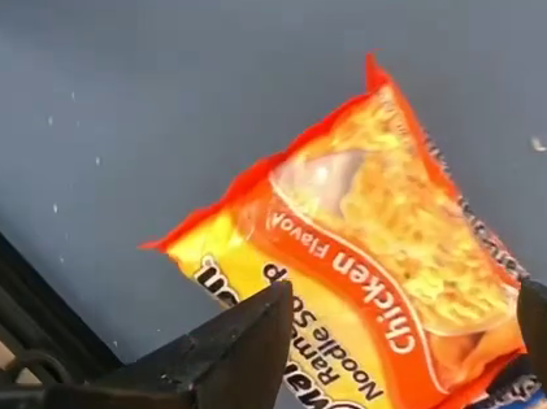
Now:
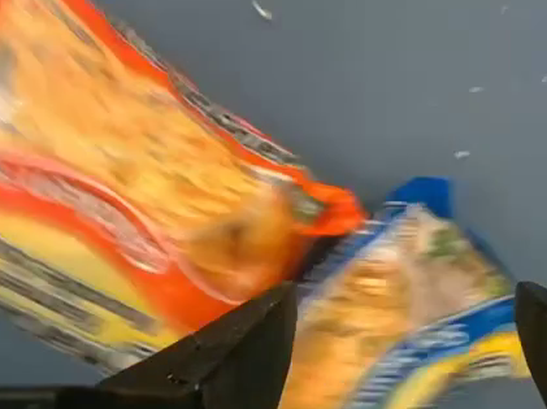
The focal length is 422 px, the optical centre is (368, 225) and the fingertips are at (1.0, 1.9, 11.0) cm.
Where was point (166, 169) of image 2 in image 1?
[443, 274]
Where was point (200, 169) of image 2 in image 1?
[471, 282]
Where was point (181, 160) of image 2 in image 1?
[458, 271]
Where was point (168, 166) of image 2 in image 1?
[445, 272]
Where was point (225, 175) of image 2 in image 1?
[488, 292]
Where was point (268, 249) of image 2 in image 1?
[491, 355]
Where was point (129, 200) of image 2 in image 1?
[405, 291]
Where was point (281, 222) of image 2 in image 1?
[513, 337]
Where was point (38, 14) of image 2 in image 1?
[387, 128]
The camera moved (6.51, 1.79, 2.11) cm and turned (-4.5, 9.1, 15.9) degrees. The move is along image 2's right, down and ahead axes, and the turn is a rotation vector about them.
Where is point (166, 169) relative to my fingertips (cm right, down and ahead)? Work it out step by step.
Same point in image 1: (443, 274)
Lens distortion: small
With the camera's turn undone = (443, 274) rotated by (4.5, -9.1, -15.9) degrees = (382, 228)
Parallax in x = 382 - 166 = 216 px
Pixels from centre = 382 - 368 = 14 px
Depth = (focal length * move right - pixels from centre * move ahead) / parallax = (422 * 6.51 - 14 * 2.11) / 216 = (2747.22 - 29.54) / 216 = 2717.68 / 216 = 12.6 cm
Right of the camera = (x - centre x) * depth / focal length = (166 - 368) * 12.6 / 422 = -6.0 cm
Down from the camera = (y - centre y) * depth / focal length = (169 - 225) * 12.6 / 422 = -1.7 cm
From the fingertips = (right, down, depth) - fingertips = (-6.0, -1.7, 12.6) - (1.0, 1.9, 11.0) = (-7.0, -3.6, 1.6) cm
Would the fingertips close on that exact spot? no
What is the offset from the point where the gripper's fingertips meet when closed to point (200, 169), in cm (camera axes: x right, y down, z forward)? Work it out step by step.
Same point in image 1: (471, 282)
Lens distortion: small
With the camera's turn undone = (471, 282) rotated by (4.5, -9.1, -15.9) degrees = (409, 228)
Parallax in x = 409 - 200 = 209 px
Pixels from centre = 409 - 368 = 41 px
Depth = (focal length * move right - pixels from centre * move ahead) / parallax = (422 * 6.51 - 41 * 2.11) / 209 = (2747.22 - 86.51) / 209 = 2660.71 / 209 = 12.7 cm
Right of the camera = (x - centre x) * depth / focal length = (200 - 368) * 12.7 / 422 = -5.1 cm
Down from the camera = (y - centre y) * depth / focal length = (169 - 225) * 12.7 / 422 = -1.7 cm
From the fingertips = (right, down, depth) - fingertips = (-5.1, -1.7, 12.7) - (1.0, 1.9, 11.0) = (-6.1, -3.6, 1.7) cm
Would the fingertips close on that exact spot? no
